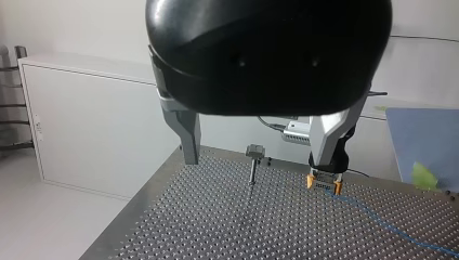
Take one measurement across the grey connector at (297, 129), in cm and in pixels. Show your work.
Physical size ≈ 3.6 cm
Opposite edges: (295, 142), (299, 122)
Size in the image = sqrt((299 - 295)^2 + (142 - 122)^2) = 20 px
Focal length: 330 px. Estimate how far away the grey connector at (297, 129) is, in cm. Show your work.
Distance from the camera = focal length * physical size / size in the image = 330 * 3.6 / 20 = 59.4 cm
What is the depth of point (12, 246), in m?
1.459
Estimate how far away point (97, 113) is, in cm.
161.8
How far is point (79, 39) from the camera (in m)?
1.743
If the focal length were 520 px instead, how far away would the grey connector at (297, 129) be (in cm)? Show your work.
Distance from the camera = focal length * physical size / size in the image = 520 * 3.6 / 20 = 93.6 cm
